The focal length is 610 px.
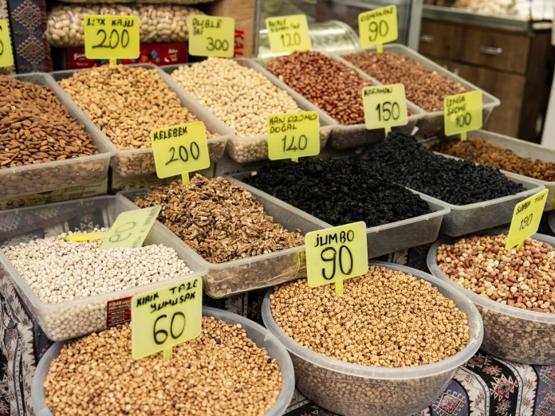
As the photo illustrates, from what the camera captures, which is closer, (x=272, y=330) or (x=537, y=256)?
(x=272, y=330)

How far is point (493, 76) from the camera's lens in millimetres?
4861

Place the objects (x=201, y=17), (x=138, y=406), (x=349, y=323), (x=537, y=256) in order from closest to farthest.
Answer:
(x=138, y=406) → (x=349, y=323) → (x=537, y=256) → (x=201, y=17)

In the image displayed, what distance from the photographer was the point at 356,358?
1.33m

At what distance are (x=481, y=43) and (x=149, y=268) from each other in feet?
13.9

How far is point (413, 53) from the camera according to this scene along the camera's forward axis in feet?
9.18

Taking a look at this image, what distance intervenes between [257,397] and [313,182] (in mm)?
752

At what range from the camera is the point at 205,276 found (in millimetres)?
1405

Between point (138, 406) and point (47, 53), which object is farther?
point (47, 53)

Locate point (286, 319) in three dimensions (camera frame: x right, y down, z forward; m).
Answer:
(0.02, 0.27, 1.44)

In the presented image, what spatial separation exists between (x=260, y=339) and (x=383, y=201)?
0.58 meters

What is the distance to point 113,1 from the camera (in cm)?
206

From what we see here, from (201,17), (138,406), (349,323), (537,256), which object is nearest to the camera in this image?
(138,406)

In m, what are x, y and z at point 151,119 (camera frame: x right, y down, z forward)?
(-0.38, -0.27, 1.86)

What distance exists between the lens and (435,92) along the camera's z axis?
2.46 m

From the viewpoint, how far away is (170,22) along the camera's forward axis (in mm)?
2153

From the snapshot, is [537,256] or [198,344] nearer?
[198,344]

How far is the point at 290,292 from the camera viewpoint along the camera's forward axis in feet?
5.03

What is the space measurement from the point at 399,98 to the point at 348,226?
34.4 inches

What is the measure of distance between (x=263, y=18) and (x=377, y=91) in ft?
3.00

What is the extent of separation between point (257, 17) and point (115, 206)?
3.18ft

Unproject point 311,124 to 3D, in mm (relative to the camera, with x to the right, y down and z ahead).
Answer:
(111, -272, 1983)

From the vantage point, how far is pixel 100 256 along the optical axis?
1.46m
